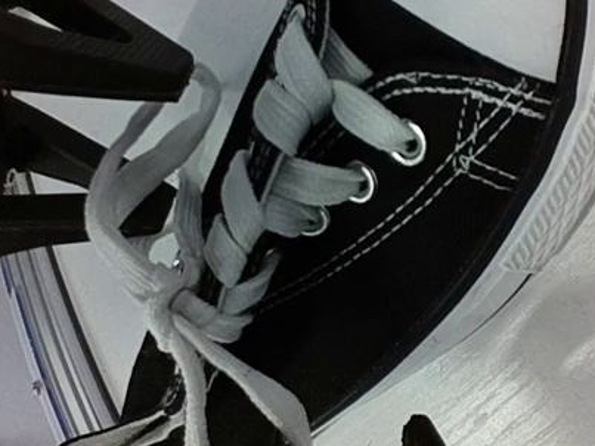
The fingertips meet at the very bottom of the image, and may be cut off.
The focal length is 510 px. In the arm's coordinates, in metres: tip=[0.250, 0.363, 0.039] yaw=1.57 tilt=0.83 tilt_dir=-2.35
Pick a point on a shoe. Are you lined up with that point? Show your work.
Shoe: pixel (474, 163)
Spot straight below the gripper: (453, 377)
Offset right in the picture ≈ 0.020 m
Offset up in the picture ≈ 0.054 m
Picture right, in the arm's axes = (cos(yaw), sin(yaw)) = (cos(1.57), sin(1.57)) = (0.001, 1.000)
Picture up, in the arm's axes = (-sin(yaw), cos(yaw)) = (-1.000, 0.001)
Move = offset right × picture right + offset up × picture up = 0.020 × (0.001, 1.000) + 0.054 × (-1.000, 0.001) = (-0.054, 0.020) m
New position = tip + move = (0.250, 0.363) + (-0.054, 0.020) = (0.196, 0.383) m
Length of the move = √((-0.054)² + 0.020²) = 0.058 m
Lined up (within 0.02 m)? 0.058 ≥ 0.02, so no
